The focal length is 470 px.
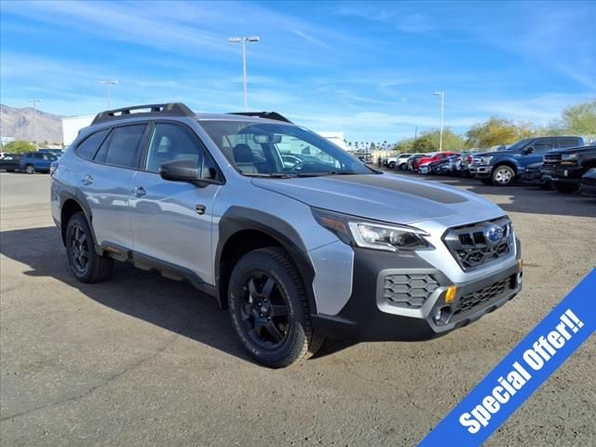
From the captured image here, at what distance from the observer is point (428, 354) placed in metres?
3.38

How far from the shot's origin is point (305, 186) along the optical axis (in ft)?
10.3

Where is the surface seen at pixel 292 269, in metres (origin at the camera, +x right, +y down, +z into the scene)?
(-0.03, 0.29, 2.94)

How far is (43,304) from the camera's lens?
4.68 metres

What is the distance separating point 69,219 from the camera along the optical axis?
5586 millimetres

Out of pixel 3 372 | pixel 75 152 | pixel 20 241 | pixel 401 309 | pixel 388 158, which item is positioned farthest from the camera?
pixel 388 158

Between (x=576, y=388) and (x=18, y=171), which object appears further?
(x=18, y=171)

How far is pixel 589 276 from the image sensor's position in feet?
3.73

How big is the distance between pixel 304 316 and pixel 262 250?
53 cm

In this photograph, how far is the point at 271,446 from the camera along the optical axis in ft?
7.93

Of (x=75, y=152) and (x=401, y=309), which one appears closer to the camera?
(x=401, y=309)

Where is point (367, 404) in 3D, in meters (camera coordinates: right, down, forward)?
(0.41, 1.07, 2.78)

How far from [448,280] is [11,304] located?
4.27 metres

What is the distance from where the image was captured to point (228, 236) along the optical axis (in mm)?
3289

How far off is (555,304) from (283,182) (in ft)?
9.48

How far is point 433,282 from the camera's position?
2.60 m

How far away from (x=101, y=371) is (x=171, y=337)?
651mm

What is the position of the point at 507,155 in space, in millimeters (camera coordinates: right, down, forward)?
(7858, -2573, 17625)

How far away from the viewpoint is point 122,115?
505 centimetres

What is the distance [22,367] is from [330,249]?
244 cm

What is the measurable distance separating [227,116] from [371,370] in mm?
2563

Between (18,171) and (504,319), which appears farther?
(18,171)

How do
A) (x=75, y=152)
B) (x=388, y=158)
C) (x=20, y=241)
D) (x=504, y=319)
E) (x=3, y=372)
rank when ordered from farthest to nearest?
(x=388, y=158), (x=20, y=241), (x=75, y=152), (x=504, y=319), (x=3, y=372)
